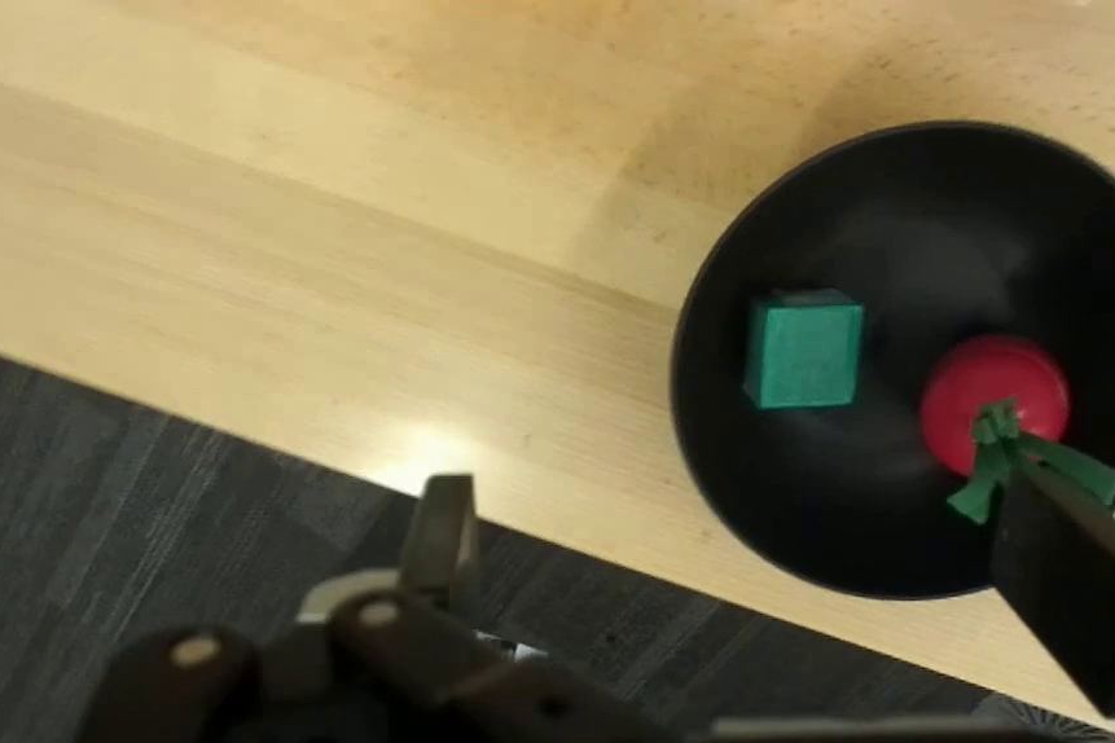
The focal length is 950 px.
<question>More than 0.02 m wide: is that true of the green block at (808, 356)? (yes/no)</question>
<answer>Yes</answer>
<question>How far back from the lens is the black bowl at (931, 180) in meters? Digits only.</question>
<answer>0.348</answer>
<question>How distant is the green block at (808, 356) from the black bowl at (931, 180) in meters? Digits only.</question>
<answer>0.077</answer>
